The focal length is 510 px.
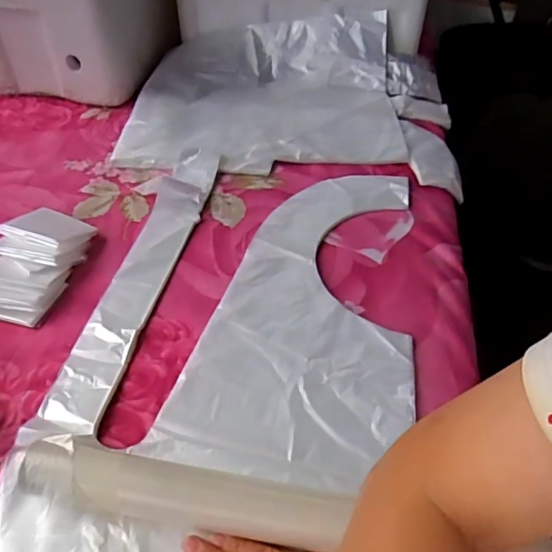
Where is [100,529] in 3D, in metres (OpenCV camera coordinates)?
(-0.126, 0.182, 0.364)

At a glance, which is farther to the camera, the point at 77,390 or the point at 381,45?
the point at 381,45

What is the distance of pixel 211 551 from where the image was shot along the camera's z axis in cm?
34.8

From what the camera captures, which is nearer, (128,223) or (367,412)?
(367,412)

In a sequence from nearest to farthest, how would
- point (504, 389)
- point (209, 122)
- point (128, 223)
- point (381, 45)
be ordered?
point (504, 389) < point (128, 223) < point (209, 122) < point (381, 45)

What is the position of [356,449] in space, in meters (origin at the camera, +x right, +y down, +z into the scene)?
(0.063, 0.137, 0.408)

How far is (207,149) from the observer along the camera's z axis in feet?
2.204

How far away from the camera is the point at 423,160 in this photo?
685 mm

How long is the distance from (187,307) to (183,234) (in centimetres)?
10.4

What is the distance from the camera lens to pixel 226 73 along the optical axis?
0.796m

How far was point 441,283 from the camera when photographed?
1.785ft

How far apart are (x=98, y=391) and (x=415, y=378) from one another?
10.93 inches

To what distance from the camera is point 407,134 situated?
28.35 inches

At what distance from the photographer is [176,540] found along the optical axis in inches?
14.17

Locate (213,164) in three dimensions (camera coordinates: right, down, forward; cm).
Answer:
(-8.2, -14.6, 66.5)

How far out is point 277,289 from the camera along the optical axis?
0.527m

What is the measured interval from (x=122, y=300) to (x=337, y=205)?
0.275 metres

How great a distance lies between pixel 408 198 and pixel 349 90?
10.18 inches

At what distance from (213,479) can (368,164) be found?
46.4 cm

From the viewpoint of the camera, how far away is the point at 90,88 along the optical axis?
75.8 centimetres

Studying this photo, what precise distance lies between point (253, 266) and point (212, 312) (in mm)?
70

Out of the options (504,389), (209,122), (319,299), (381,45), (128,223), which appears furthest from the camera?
(381,45)

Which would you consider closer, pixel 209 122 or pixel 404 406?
pixel 404 406
